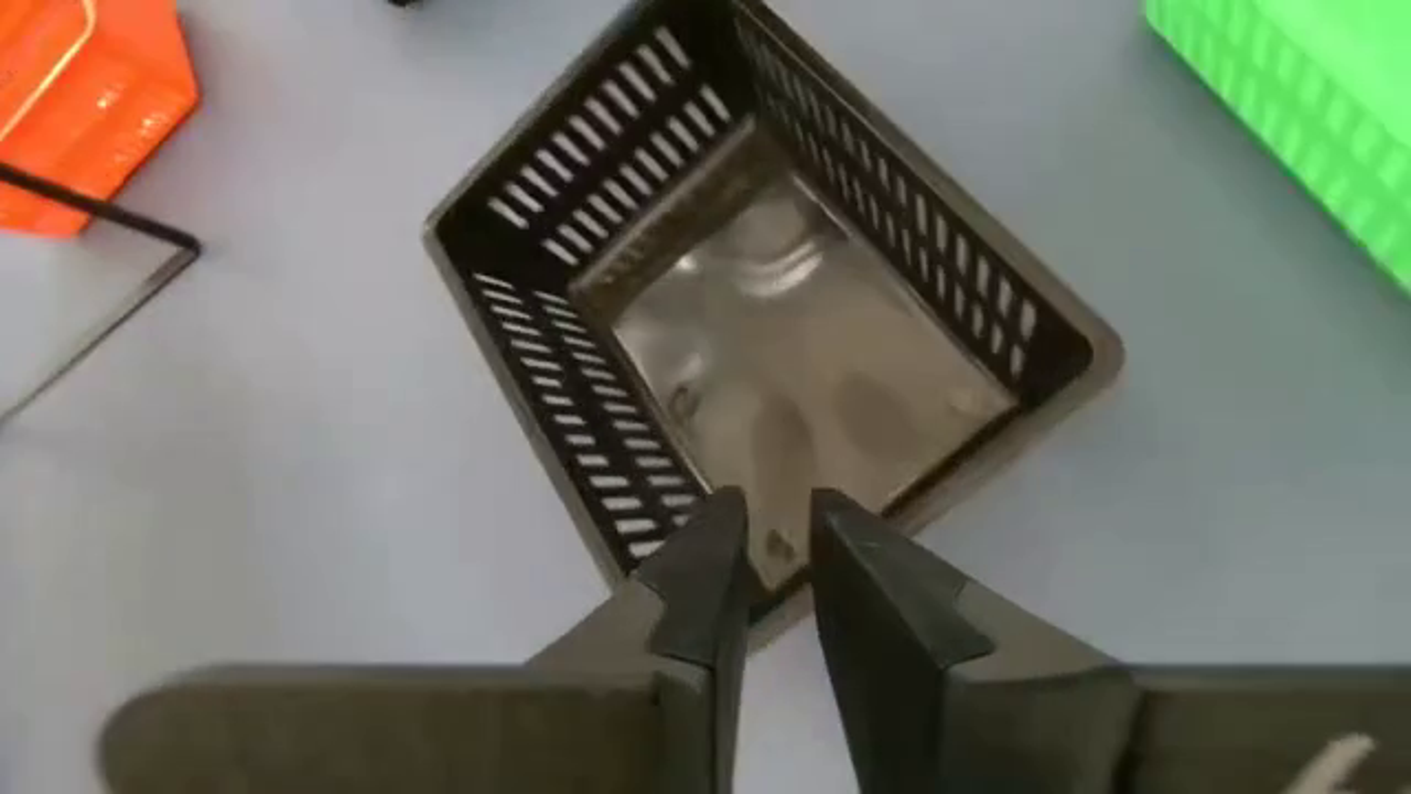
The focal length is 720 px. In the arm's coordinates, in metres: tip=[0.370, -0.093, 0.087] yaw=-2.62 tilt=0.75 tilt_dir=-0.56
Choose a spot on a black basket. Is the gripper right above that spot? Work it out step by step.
Black basket: pixel (697, 67)
Spot straight below the gripper: (897, 570)
Gap right in the image ≈ -0.037 m
Gap up in the image ≈ 0.142 m
Image right, in the arm's axes = (cos(yaw), sin(yaw)) = (cos(-2.62), sin(-2.62)) = (-0.867, -0.498)
Image up, in the arm's axes = (-sin(yaw), cos(yaw)) = (0.498, -0.867)
Move = gap right · image right + gap up · image up = -0.037 · (-0.867, -0.498) + 0.142 · (0.498, -0.867) = (0.103, -0.105) m
Target = tip + move = (0.370, -0.093) + (0.103, -0.105) = (0.473, -0.198) m
Distance to move = √(0.103² + (-0.105)²) = 0.147 m
Lined up (within 0.02 m)? 0.147 ≥ 0.02, so no
